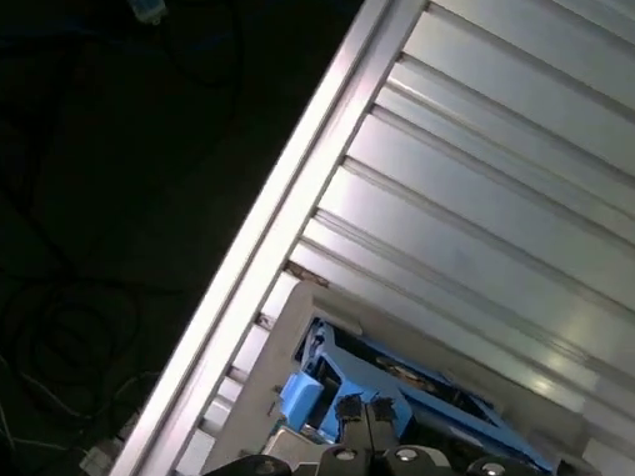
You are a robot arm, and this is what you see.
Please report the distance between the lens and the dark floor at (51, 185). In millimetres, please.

1150 millimetres

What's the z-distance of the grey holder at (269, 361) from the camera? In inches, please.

12.6 inches

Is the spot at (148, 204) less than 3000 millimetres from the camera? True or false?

true

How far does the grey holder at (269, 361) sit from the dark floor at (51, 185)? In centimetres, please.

103.5 centimetres

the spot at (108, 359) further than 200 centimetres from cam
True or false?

false

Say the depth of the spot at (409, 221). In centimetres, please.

32.8 centimetres

